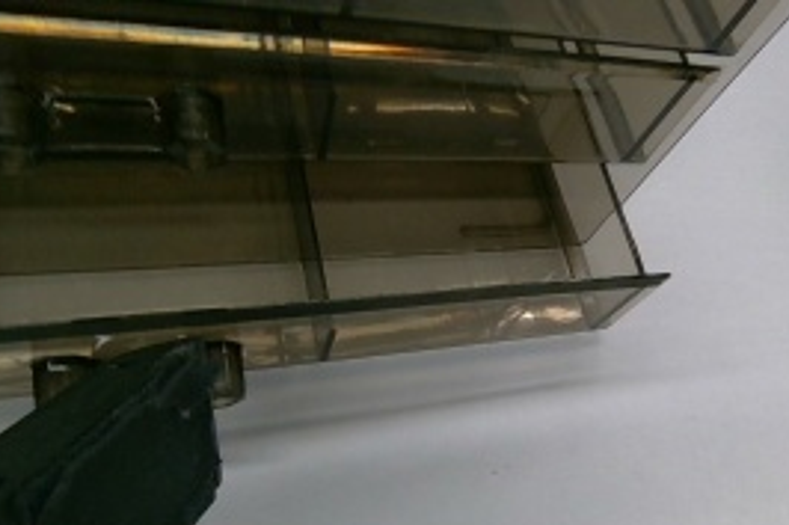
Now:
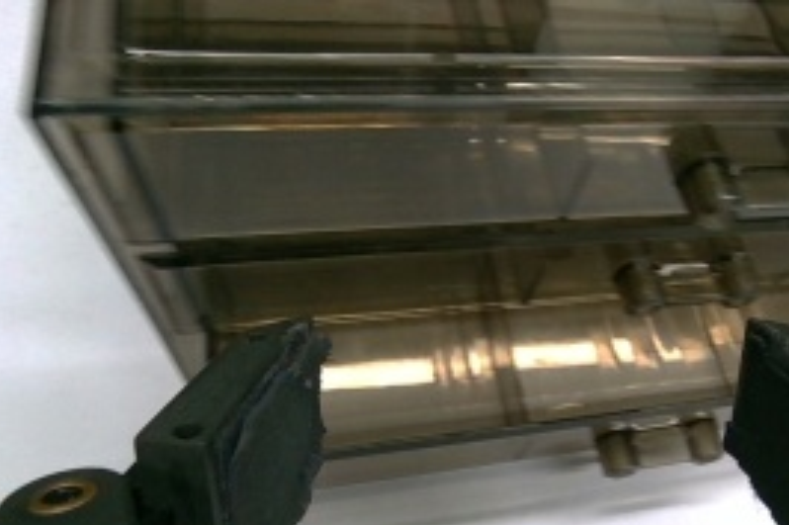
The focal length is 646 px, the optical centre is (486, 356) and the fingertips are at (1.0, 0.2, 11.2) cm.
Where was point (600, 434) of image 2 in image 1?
[37, 364]
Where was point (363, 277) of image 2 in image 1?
out of view
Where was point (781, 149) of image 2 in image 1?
out of view
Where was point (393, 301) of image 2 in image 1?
out of view
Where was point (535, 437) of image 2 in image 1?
out of view
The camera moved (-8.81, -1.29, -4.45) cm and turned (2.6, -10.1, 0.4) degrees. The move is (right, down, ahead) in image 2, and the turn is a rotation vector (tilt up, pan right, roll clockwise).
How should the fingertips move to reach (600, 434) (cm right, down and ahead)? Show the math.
Same point in image 1: (37, 364)
Lens distortion: small
Without the rotation = (37, 364) rotated by (-2.6, 10.1, -0.4) degrees = (188, 394)
Disparity in x = 188 - 600 = -412 px
Pixels from centre = 188 - 486 = -298 px
Depth = (focal length · move right - pixels from centre · move ahead) / disparity = (646 · (-8.81) - (-298) · (-4.45)) / (-412) = (-5691.26 - 1326.1) / (-412) = -7017.36 / (-412) = 17.0 cm
Right of the camera = (x - centre x) · depth / focal length = (600 - 486) · 17.0 / 646 = 3.0 cm
Down from the camera = (y - centre y) · depth / focal length = (434 - 356) · 17.0 / 646 = 2.1 cm
From the fingertips = (right, down, depth) - fingertips = (3.0, 2.1, 17.0) - (1.0, 0.2, 11.2) = (2.0, 1.9, 5.8) cm
Would the fingertips close on that exact spot? no
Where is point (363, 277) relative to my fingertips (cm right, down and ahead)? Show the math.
Same point in image 1: out of view, so can't triangulate
Estimated depth ≈ 13.4 cm
Right of the camera = (x - centre x) · depth / focal length = (363 - 486) · 13.4 / 646 = -2.6 cm
Down from the camera = (y - centre y) · depth / focal length = (277 - 356) · 13.4 / 646 = -1.6 cm
From the fingertips = (right, down, depth) - fingertips = (-2.6, -1.6, 13.4) - (1.0, 0.2, 11.2) = (-3.6, -1.8, 2.2) cm
Would the fingertips close on that exact spot? no
